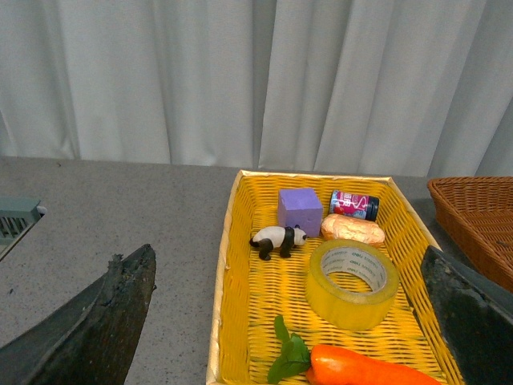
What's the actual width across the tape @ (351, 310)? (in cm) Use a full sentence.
Measured across, the tape @ (351, 310) comes to 10.5 centimetres.

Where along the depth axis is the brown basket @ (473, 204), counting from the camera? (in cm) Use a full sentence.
The camera sees the brown basket @ (473, 204) at a depth of 60.9 centimetres.

